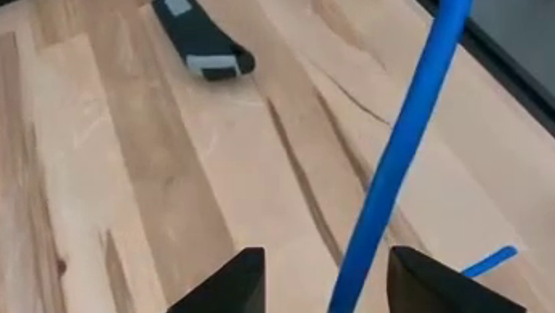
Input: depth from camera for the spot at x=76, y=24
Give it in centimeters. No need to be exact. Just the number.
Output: 42
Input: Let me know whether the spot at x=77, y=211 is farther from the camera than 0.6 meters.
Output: Nope.
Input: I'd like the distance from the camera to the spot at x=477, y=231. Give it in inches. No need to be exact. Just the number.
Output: 10
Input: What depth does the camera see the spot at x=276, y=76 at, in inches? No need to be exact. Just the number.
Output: 14
